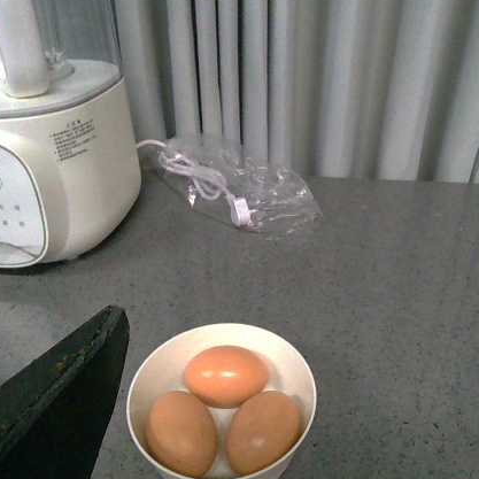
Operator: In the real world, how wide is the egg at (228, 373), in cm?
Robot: Close to 4.1 centimeters.
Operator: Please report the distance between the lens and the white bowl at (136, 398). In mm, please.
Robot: About 287 millimeters from the camera.
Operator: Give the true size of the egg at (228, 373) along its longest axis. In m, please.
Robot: I'd put the egg at (228, 373) at 0.058 meters.
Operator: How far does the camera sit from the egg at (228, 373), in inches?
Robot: The depth is 12.0 inches.
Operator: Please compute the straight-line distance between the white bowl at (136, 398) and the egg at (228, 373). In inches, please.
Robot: Roughly 2.4 inches.
